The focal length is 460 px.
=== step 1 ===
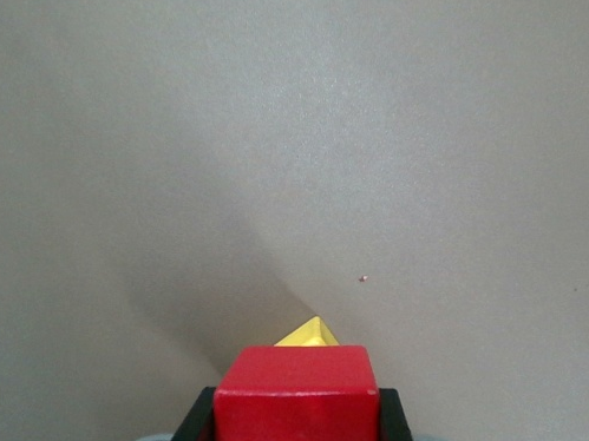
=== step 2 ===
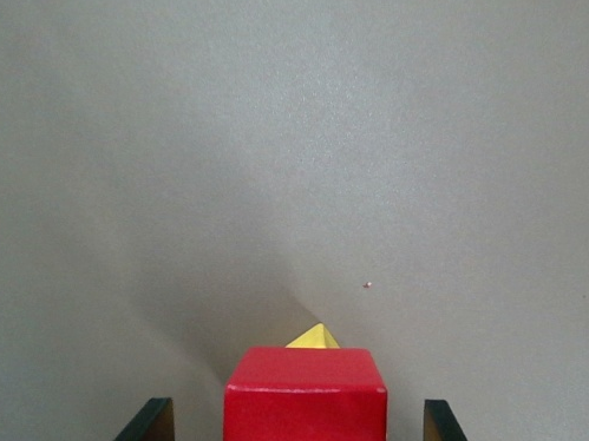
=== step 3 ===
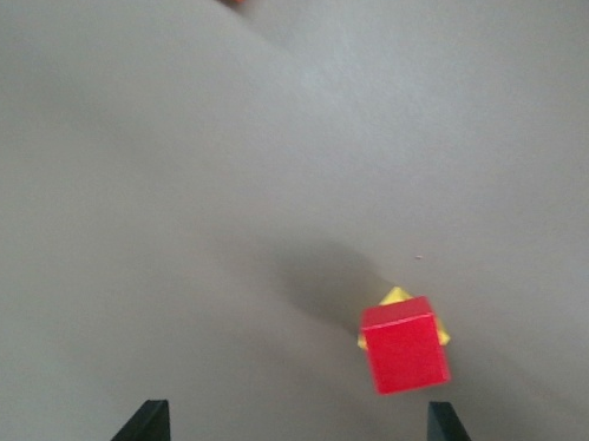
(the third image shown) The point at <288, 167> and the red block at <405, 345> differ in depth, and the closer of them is the red block at <405, 345>.
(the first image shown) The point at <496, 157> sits 235mm from the camera.
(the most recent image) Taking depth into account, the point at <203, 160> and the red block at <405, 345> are 233mm apart.
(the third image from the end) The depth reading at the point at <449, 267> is 235mm.
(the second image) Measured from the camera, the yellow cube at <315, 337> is 226mm away.
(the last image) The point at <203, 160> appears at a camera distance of 407mm.
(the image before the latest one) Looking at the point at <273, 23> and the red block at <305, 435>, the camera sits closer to the red block at <305, 435>.
